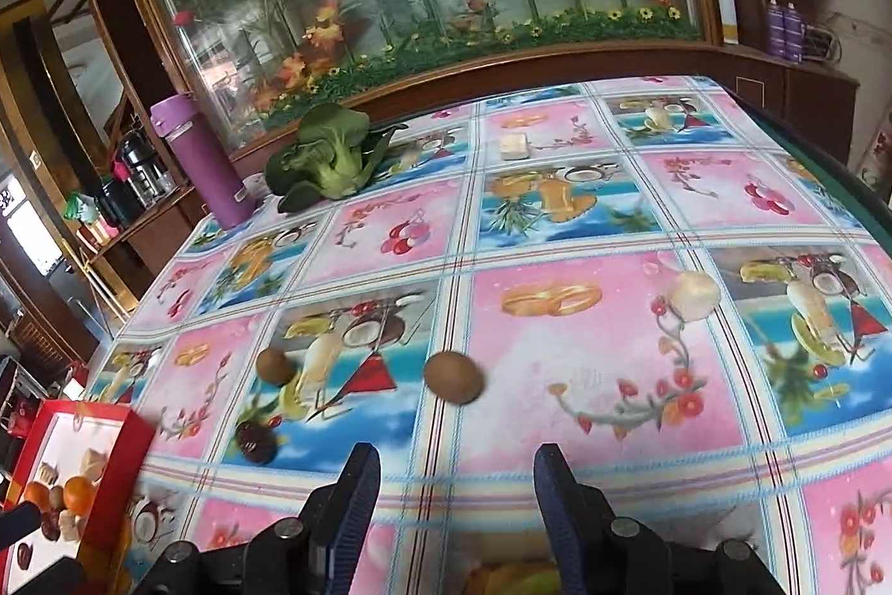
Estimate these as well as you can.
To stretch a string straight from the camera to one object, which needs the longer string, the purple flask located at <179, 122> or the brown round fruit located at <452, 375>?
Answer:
the purple flask
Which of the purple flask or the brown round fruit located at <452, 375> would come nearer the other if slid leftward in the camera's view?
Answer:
the brown round fruit
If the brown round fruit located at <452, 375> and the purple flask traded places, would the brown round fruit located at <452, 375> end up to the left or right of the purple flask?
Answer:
left
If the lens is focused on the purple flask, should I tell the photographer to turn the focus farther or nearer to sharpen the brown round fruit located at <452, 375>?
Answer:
nearer
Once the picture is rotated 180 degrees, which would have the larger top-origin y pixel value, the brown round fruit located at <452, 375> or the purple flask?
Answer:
the purple flask
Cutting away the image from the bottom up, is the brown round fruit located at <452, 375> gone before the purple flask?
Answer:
yes
